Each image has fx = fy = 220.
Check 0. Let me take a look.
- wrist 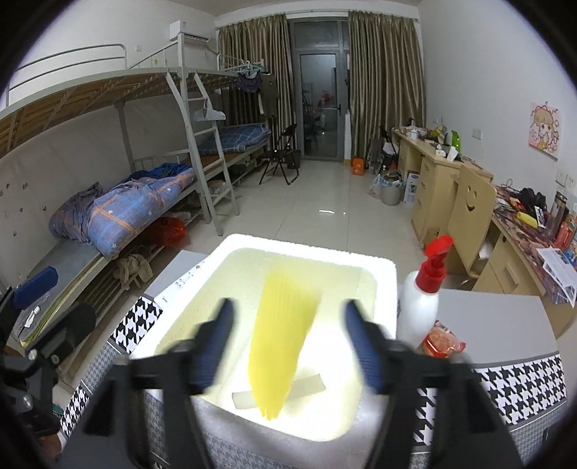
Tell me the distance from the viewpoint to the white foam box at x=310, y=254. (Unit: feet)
About 0.7 feet.
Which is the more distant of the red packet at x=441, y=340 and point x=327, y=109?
Point x=327, y=109.
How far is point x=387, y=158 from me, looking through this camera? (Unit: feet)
About 8.1 feet.
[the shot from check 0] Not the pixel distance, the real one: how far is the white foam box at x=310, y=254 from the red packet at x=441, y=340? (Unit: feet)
About 0.8 feet.
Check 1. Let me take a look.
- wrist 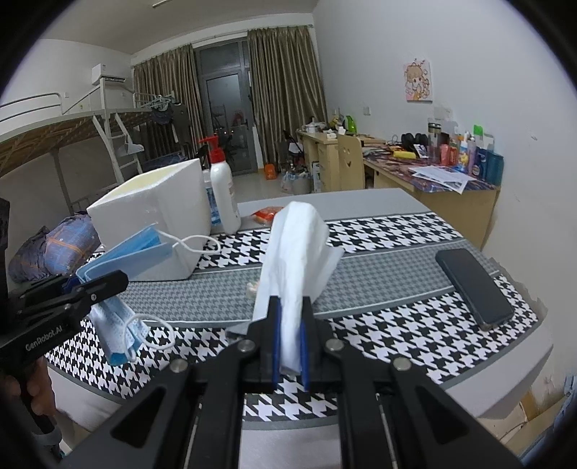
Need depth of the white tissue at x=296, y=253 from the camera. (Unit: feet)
About 0.4 feet.
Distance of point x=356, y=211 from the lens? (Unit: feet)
About 1.5 feet.
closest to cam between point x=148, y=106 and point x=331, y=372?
Point x=331, y=372.
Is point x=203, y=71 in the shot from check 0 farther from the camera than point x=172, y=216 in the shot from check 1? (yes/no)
Yes.
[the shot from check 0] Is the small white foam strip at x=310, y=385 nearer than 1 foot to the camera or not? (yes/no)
Yes.
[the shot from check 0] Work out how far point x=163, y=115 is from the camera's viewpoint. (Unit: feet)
About 6.8 feet.
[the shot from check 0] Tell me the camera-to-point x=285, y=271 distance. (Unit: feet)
About 0.7 feet.
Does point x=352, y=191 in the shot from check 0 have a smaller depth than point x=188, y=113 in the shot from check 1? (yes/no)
Yes.
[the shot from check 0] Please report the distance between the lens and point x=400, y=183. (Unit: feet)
About 6.6 feet.
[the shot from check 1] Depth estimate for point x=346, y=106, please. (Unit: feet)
About 7.6 feet.
